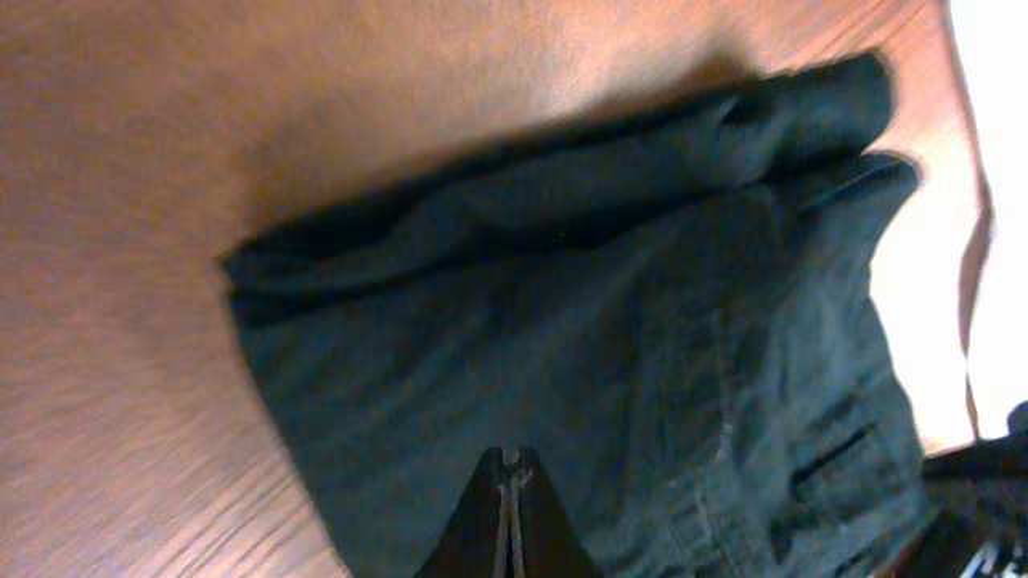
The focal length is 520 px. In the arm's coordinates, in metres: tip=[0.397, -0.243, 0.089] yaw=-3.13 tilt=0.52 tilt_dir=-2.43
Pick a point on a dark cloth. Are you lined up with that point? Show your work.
Dark cloth: at (611, 321)
Where the gripper would land: (404, 352)
Gap right in the picture ≈ 0.085 m
Gap up in the picture ≈ 0.005 m
Picture right, in the arm's axes = (cos(yaw), sin(yaw)) = (cos(-3.13), sin(-3.13)) = (-1.000, -0.012)
Picture up, in the arm's axes = (-sin(yaw), cos(yaw)) = (0.012, -1.000)
Move = gap right × picture right + gap up × picture up = 0.085 × (-1.000, -0.012) + 0.005 × (0.012, -1.000) = (-0.085, -0.006) m
New position = tip + move = (0.397, -0.243) + (-0.085, -0.006) = (0.312, -0.249) m
Distance to move = √((-0.085)² + (-0.006)²) = 0.085 m
Lined up (within 0.02 m)? 0.085 ≥ 0.02, so no
